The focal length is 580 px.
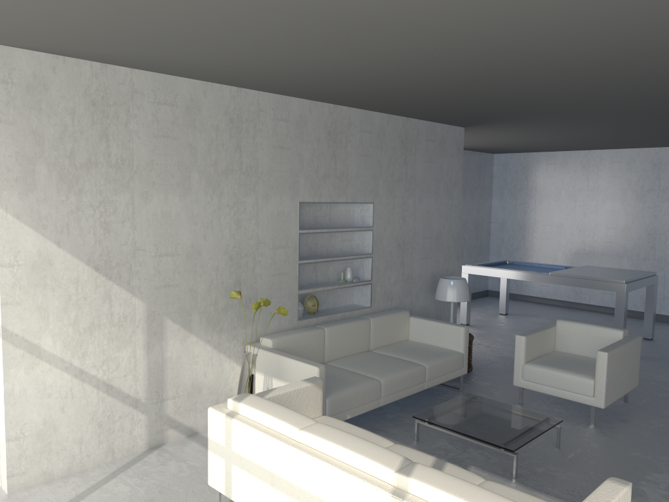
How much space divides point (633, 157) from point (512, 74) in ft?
19.4

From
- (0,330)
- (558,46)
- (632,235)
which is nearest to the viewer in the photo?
(558,46)

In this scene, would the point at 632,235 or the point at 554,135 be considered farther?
the point at 632,235

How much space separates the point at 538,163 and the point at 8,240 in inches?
325

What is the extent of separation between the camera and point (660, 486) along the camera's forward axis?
354 cm

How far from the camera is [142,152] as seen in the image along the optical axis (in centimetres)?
372

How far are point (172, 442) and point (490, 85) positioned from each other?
3.30 meters

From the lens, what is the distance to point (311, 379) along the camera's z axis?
11.8ft

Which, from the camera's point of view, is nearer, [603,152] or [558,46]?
[558,46]

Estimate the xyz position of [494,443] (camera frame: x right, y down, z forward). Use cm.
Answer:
(101, 122, 367)

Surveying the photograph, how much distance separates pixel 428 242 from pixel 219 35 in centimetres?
370

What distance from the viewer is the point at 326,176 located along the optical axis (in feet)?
16.1

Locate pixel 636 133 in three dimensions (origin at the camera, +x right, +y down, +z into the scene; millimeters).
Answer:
(3453, -1340, 6620)

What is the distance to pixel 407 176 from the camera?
571 centimetres

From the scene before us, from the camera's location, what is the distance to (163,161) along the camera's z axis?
3.83 meters

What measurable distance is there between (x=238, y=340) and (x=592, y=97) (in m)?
3.22

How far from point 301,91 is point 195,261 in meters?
1.48

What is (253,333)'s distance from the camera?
177 inches

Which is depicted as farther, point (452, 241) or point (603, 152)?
point (603, 152)

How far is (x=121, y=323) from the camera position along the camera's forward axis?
371 centimetres

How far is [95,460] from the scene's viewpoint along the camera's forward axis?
3.66 m

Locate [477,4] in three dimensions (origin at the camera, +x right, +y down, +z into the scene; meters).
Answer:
(0.57, -0.98, 2.30)

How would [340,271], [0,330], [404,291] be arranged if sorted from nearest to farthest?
[0,330] → [340,271] → [404,291]
